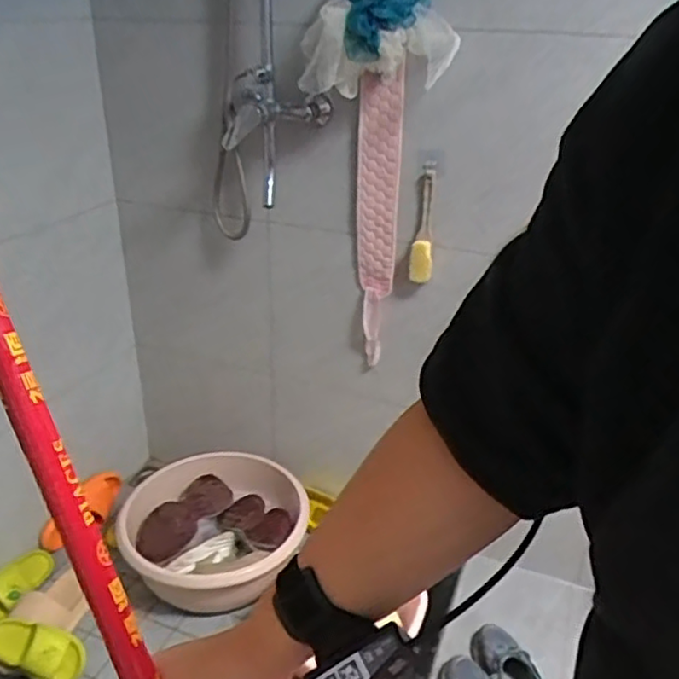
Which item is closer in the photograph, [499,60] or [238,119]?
[499,60]

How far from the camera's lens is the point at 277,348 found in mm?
1516

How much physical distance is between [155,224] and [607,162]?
115.9 cm

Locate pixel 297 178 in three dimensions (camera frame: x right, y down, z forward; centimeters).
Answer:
(-7.6, -28.8, 116.7)

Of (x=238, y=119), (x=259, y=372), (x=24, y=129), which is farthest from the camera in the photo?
(x=259, y=372)

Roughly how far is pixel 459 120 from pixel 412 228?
0.23 m

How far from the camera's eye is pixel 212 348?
57.65 inches

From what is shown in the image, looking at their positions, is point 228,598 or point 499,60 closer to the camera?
point 499,60

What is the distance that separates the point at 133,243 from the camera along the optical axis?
1308 mm

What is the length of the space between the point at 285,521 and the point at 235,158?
74.1 cm

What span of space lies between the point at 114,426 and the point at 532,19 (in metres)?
1.27

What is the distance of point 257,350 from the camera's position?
4.895 feet

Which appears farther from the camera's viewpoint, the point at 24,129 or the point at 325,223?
the point at 325,223

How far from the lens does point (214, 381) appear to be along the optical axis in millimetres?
1530

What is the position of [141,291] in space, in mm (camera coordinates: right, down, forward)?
(-424, -103, 1391)

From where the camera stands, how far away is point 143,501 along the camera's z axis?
1415 millimetres

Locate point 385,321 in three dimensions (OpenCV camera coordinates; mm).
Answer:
(90, -36, 1266)

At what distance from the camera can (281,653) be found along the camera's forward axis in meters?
0.43

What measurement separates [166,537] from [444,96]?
1008 mm

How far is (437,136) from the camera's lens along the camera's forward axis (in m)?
1.08

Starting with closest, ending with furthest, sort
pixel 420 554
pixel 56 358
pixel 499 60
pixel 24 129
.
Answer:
pixel 420 554
pixel 24 129
pixel 499 60
pixel 56 358

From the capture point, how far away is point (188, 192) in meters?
1.30

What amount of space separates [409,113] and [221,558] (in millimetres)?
964
